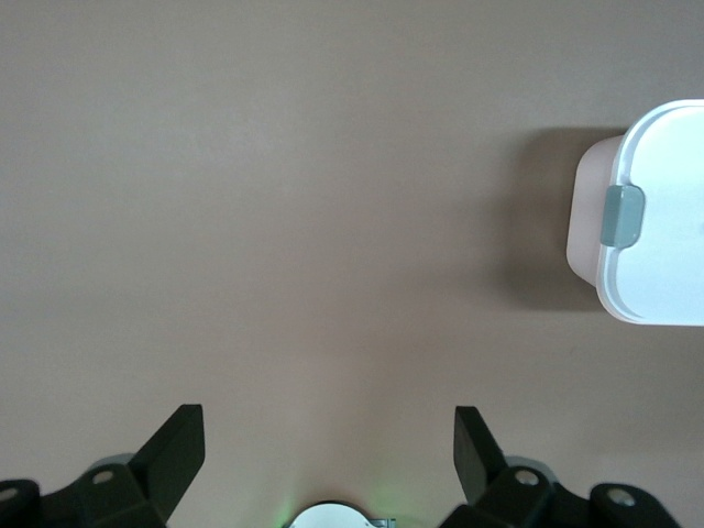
Q: Nearer to camera: the surface at 431,78, or the surface at 639,178?
a: the surface at 639,178 b: the surface at 431,78
A: a
Q: Under 34 centimeters from the camera, the surface at 480,157?
a: Yes b: No
A: b
Q: Verify: the surface at 656,139 has smaller depth from the camera than the surface at 472,195.
a: No b: Yes
A: b
Q: What is the depth value of the surface at 43,131?
a: 56.9 centimeters b: 40.7 centimeters
A: a
Q: Estimate how far from the lens the surface at 567,426 is.
a: 21.6 centimeters b: 118.9 centimeters c: 38.2 centimeters d: 67.4 centimeters
A: d
Q: Find the real distance, not the image one, between the surface at 43,131 and the surface at 656,139.
a: 337.8 centimeters b: 158.2 centimeters c: 74.1 centimeters
A: c
Q: How far from the surface at 639,178 is the surface at 480,157?
a: 42.2 centimeters b: 19.7 centimeters c: 28.8 centimeters d: 13.4 centimeters
A: b
